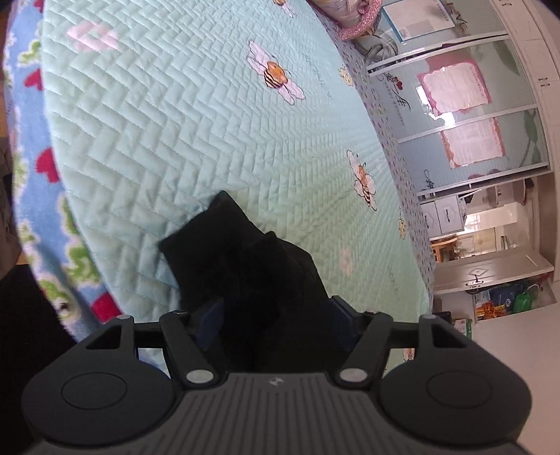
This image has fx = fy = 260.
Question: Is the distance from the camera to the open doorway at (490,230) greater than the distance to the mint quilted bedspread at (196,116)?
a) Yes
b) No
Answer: a) Yes

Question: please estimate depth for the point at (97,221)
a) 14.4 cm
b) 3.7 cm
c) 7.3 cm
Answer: a) 14.4 cm

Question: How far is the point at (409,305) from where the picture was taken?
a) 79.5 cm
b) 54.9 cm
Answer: a) 79.5 cm

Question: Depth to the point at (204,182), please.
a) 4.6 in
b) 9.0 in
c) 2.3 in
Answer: b) 9.0 in

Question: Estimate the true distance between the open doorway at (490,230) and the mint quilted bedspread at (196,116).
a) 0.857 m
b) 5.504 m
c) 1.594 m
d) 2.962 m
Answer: b) 5.504 m

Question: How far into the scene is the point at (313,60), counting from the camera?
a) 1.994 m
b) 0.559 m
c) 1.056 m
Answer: b) 0.559 m

